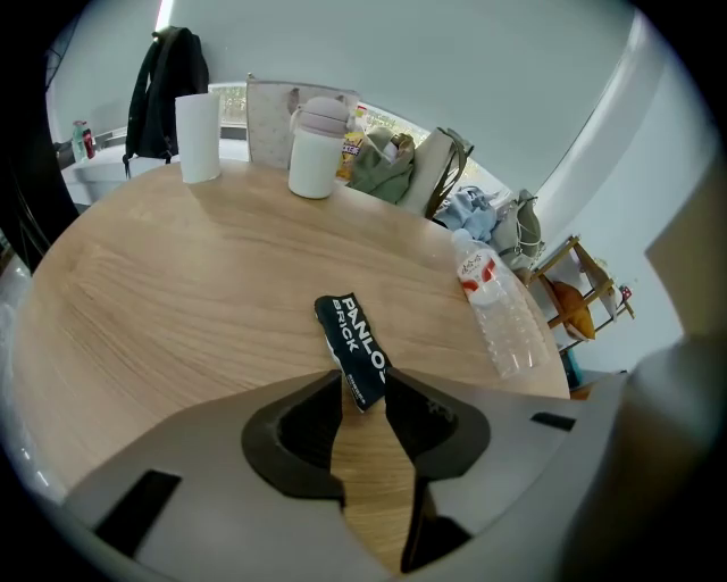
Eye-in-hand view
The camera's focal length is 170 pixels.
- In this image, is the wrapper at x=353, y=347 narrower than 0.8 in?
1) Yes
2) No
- 2
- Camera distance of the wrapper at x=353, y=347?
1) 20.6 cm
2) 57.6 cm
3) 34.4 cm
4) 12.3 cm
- 4
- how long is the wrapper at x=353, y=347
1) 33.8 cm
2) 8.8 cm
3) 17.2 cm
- 2
